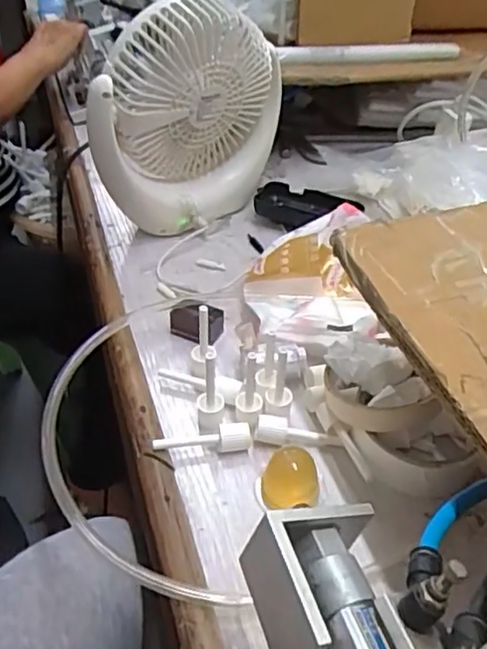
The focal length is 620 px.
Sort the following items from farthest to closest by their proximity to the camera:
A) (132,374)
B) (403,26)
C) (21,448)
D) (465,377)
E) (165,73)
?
(21,448) → (403,26) → (165,73) → (132,374) → (465,377)

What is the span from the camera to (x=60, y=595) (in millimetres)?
403

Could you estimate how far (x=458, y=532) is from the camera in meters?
0.395

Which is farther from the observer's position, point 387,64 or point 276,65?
point 387,64

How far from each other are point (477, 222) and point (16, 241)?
746 mm

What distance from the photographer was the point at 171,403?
467 millimetres

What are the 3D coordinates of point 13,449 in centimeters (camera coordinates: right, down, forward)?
(-52.5, 28.4, 144.7)

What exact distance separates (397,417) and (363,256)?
10.7 centimetres

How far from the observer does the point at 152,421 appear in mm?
436

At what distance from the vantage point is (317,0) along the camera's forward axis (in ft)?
2.439

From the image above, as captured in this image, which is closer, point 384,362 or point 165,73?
point 384,362

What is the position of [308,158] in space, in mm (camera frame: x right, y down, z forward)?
(81, -207, 765)

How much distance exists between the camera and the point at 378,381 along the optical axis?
427 millimetres

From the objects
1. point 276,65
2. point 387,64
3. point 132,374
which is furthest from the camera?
point 387,64

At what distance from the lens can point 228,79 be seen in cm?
56.3

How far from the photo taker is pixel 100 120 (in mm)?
537

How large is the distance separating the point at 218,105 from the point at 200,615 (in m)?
0.431

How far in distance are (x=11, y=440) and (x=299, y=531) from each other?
4.239 ft

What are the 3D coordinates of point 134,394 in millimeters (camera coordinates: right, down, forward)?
(-78, 50, 453)

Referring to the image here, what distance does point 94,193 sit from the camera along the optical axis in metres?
0.698

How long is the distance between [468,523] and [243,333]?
19.8cm

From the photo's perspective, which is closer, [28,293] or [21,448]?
[28,293]

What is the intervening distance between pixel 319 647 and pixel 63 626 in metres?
0.209
